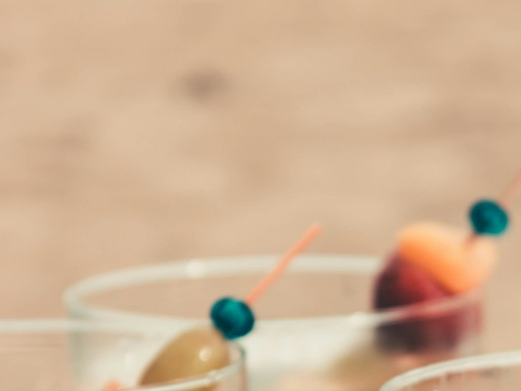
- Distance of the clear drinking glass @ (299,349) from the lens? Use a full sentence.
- Relative to the camera, the clear drinking glass @ (299,349) sits at a depth of 586 mm.
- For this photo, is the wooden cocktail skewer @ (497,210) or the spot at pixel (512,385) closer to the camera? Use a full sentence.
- For the wooden cocktail skewer @ (497,210) versus the spot at pixel (512,385), closer to the camera is the spot at pixel (512,385).
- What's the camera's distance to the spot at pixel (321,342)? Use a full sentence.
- In camera coordinates, the spot at pixel (321,342) has a depth of 582 mm.
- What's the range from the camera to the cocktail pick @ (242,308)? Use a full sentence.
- The cocktail pick @ (242,308) is at a depth of 522 mm.
